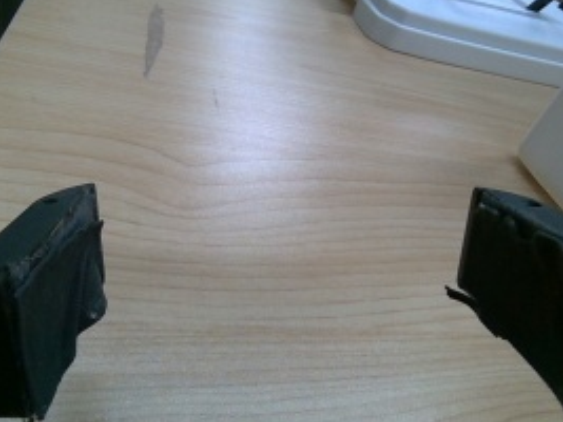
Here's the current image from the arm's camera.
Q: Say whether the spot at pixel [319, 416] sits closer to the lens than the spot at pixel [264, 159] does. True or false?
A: True.
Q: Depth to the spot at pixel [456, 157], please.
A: About 10.6 inches.
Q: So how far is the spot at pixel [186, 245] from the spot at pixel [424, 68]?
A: About 10.5 inches.
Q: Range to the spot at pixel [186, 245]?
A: About 6.5 inches.
